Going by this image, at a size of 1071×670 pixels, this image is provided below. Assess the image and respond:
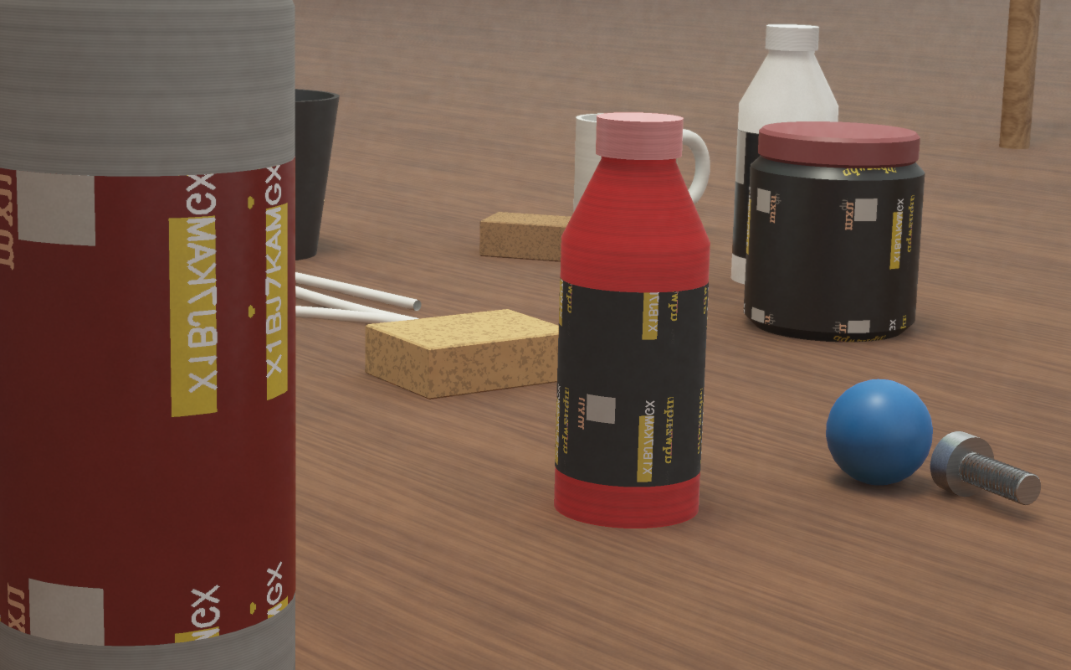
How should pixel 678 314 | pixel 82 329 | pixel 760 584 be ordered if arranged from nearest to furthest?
1. pixel 82 329
2. pixel 760 584
3. pixel 678 314

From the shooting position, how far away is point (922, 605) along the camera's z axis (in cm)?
62.4

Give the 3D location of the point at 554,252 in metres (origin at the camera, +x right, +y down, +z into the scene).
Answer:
(0.011, -0.050, 1.207)

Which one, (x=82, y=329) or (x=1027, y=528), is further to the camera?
(x=1027, y=528)

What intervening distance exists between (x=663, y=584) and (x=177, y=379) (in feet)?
0.755

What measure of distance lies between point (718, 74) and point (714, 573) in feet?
6.580

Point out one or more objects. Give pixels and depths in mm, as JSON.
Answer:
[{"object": "bottle", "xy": [632, 334], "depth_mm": 678}, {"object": "bolt", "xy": [979, 471], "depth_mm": 727}]

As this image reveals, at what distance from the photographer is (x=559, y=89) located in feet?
7.688

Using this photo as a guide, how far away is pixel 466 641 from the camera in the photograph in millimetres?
583

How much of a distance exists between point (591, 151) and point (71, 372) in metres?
0.824

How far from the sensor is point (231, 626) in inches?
18.66

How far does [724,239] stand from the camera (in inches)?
51.44

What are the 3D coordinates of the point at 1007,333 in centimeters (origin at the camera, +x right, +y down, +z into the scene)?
(24.5, -0.1, 103.3)

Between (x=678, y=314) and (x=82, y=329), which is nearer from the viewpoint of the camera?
(x=82, y=329)

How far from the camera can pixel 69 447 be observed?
17.91 inches

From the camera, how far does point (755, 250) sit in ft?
3.333

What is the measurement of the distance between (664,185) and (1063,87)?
1984 millimetres

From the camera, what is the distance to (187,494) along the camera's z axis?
0.460 meters
